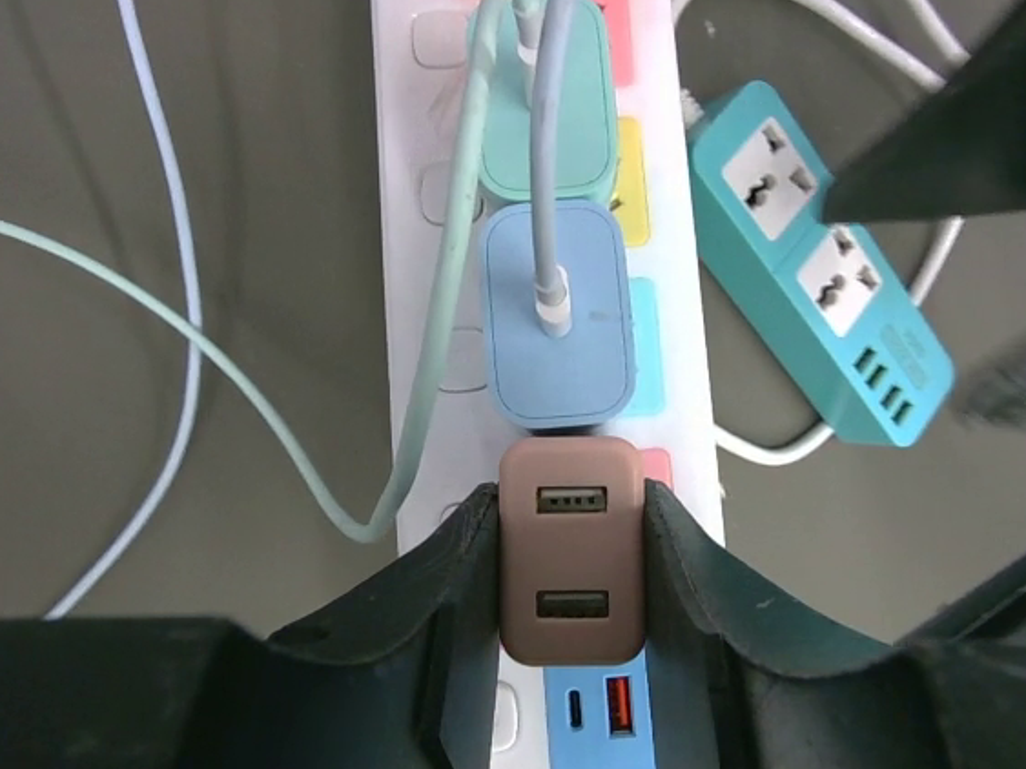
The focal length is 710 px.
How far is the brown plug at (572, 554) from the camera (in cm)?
12.3
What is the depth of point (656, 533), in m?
0.116
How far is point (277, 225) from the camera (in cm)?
21.4
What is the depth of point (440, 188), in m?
0.166
